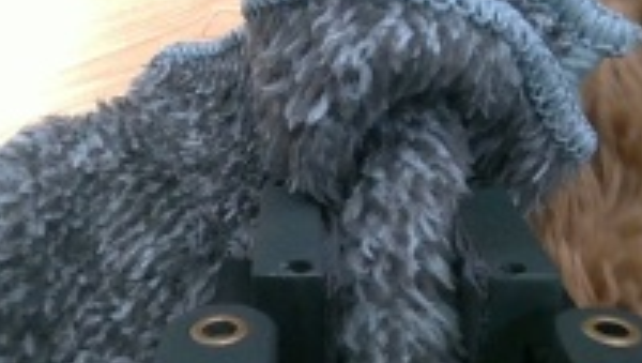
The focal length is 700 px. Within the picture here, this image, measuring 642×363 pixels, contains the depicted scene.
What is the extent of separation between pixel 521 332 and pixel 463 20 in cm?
4.5

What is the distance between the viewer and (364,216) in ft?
0.312

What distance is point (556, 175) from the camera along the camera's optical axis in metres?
0.118

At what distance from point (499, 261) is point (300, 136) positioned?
0.033 meters

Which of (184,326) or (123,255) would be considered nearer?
(184,326)

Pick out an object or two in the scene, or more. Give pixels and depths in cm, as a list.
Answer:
- grey fuzzy knit cloth [409, 94]: 10.0 cm

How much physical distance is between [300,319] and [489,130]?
4.5 cm

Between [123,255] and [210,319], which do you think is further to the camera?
[123,255]

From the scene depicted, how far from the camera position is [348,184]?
0.327ft

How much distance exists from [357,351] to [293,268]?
13 mm

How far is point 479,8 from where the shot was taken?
100 millimetres

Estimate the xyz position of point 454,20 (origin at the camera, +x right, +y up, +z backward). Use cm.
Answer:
(1.9, 2.2, -10.0)

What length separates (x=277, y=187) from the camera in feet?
0.339

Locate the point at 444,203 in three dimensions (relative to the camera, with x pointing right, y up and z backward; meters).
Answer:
(0.017, -0.003, -0.097)

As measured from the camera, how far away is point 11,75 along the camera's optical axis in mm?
264

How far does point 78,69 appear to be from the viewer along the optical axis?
0.895 ft

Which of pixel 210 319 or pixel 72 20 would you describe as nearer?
pixel 210 319

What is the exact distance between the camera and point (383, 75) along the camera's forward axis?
9.7 cm
